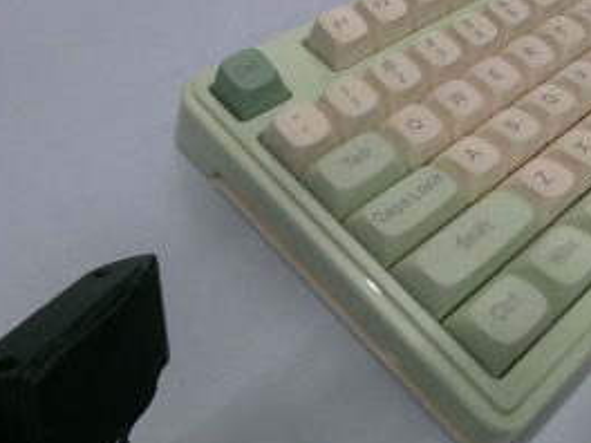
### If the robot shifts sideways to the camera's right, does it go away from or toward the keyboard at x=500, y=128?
toward

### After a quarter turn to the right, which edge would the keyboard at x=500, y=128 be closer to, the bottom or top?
bottom

